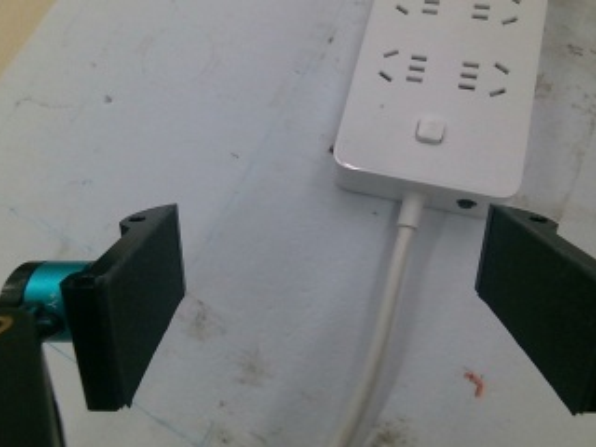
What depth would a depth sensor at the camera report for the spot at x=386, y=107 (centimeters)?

It's roughly 20 centimeters from the lens.

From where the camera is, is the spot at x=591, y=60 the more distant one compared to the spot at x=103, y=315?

yes

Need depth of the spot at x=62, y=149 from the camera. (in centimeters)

Looks like 26 centimeters.

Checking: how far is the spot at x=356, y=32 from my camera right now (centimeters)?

About 25 centimeters from the camera.

